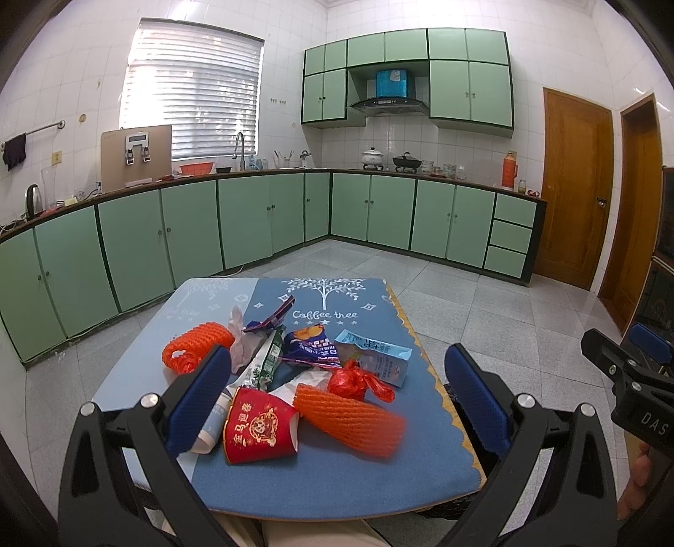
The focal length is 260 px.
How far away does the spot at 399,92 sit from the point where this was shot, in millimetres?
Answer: 2153 millimetres
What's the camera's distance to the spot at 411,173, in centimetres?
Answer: 221.9 centimetres
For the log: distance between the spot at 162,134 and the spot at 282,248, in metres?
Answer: 1.459 metres
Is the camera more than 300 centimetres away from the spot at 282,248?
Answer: nope
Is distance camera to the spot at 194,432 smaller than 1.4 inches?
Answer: nope
